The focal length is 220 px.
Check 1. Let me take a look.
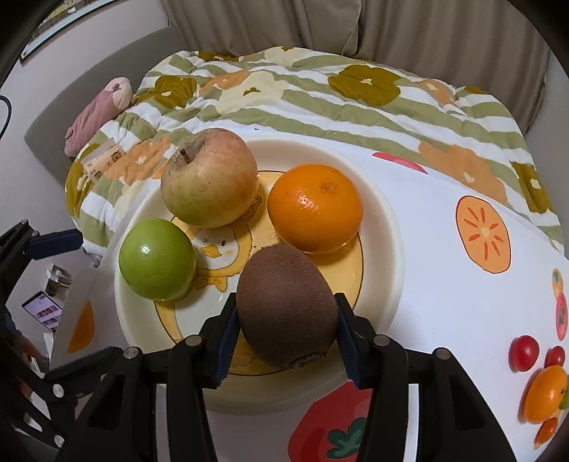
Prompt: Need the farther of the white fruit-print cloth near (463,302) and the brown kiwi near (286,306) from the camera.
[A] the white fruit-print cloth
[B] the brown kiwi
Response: A

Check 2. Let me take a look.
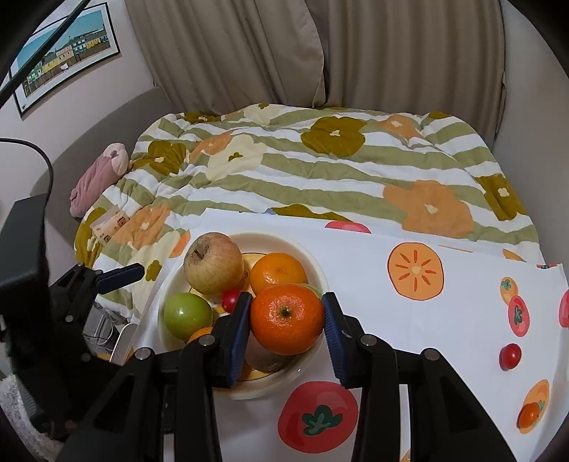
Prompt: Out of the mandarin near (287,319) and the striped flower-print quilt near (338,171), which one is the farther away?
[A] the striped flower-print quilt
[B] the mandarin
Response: A

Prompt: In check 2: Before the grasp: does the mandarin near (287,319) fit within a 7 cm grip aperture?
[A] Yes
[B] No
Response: A

